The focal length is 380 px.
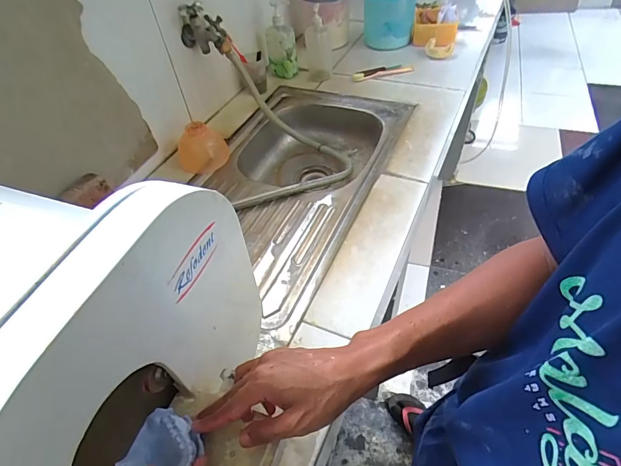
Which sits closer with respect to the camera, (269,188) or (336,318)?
(336,318)

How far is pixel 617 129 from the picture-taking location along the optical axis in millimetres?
298

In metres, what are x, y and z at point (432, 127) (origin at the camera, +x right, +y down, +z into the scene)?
(0.300, -0.258, 0.953)

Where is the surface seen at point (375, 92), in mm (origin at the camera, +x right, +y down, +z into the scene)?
(180, -386, 1077)

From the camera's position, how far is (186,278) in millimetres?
323

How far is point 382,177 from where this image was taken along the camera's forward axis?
2.723 feet

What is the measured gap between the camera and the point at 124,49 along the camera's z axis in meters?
0.91

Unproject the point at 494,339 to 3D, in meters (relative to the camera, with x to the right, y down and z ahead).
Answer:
(0.177, 0.102, 0.362)

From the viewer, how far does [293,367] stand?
0.33 metres

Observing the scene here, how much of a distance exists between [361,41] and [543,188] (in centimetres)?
110.7

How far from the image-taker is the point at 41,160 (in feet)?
2.16

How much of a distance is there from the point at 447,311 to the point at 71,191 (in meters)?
0.68

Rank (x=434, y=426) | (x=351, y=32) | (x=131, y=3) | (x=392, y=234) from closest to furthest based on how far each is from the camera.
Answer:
(x=434, y=426) < (x=392, y=234) < (x=131, y=3) < (x=351, y=32)

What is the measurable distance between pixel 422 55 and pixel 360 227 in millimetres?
730

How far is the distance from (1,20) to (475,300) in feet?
2.48

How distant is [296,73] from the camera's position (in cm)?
118.2

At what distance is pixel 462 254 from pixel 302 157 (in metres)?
0.94

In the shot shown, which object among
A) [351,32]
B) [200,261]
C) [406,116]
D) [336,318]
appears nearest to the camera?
[200,261]

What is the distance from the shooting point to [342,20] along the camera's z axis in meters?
1.25

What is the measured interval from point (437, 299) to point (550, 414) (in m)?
0.15

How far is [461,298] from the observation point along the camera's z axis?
0.37 meters

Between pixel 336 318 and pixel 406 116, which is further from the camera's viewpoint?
pixel 406 116

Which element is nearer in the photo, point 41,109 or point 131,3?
point 41,109
